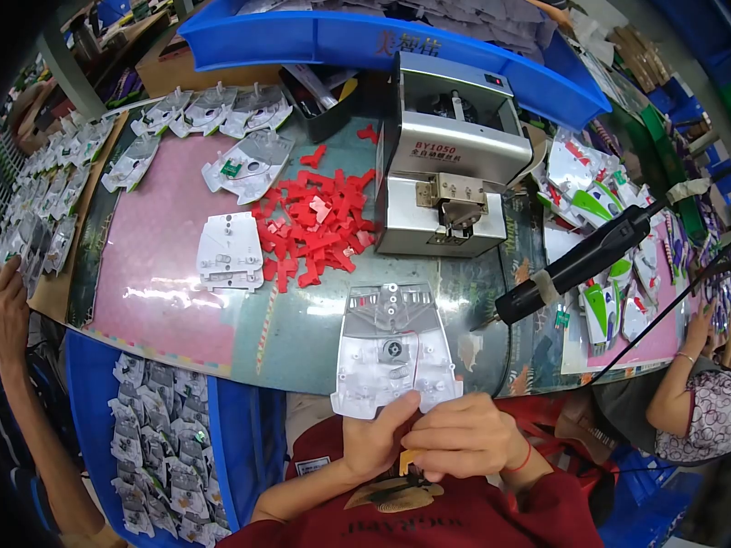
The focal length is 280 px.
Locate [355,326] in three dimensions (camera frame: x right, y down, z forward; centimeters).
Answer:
(-0.8, 4.1, 22.0)

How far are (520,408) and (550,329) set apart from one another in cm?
74.1

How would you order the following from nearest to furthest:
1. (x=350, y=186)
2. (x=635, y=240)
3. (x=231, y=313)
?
(x=635, y=240), (x=231, y=313), (x=350, y=186)

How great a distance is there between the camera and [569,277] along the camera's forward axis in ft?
0.74

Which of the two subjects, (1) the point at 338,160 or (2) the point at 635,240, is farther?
(1) the point at 338,160

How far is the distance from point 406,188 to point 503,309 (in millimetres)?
162

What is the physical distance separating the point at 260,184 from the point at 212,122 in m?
0.15

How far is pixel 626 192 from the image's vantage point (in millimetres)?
307

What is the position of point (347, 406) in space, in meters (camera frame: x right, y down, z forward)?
(-0.016, 0.104, 0.204)

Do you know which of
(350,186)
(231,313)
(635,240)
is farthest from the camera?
(350,186)

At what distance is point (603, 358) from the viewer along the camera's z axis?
1.019 ft

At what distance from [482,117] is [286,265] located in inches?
10.69

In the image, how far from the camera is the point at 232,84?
0.35 metres

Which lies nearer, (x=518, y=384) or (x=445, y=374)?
(x=445, y=374)

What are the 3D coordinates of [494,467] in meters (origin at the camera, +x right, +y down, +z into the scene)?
(0.084, 0.131, 0.142)

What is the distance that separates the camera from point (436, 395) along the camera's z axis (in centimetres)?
21.3

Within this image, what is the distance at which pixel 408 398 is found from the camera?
202mm

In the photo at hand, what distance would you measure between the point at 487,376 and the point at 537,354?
0.272ft

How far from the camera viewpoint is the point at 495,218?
0.26m

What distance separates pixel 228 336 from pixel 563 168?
486mm

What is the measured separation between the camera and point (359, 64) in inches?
9.94

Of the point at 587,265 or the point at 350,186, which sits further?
the point at 350,186

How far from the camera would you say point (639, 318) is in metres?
0.32
